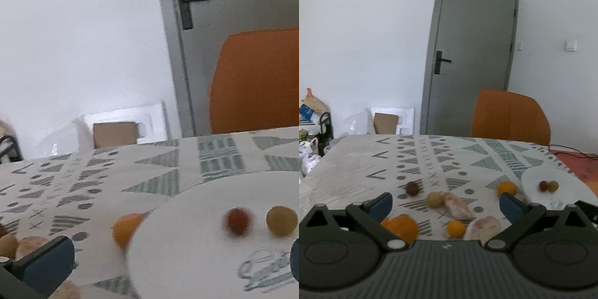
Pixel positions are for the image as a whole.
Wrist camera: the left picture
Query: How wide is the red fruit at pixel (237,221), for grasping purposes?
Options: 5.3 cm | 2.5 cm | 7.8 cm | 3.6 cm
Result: 2.5 cm
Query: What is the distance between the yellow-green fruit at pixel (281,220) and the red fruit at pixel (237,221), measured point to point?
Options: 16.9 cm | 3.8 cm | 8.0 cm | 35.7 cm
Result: 3.8 cm
